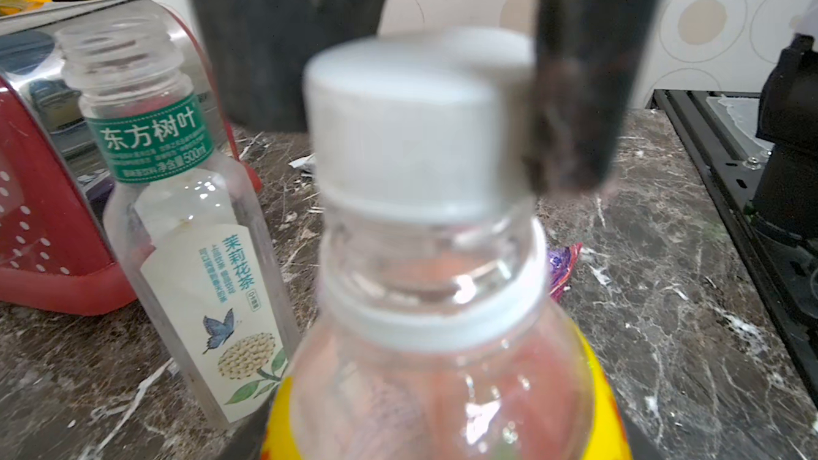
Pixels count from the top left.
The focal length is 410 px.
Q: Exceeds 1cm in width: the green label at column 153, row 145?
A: Yes.
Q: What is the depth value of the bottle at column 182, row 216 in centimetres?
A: 17.6
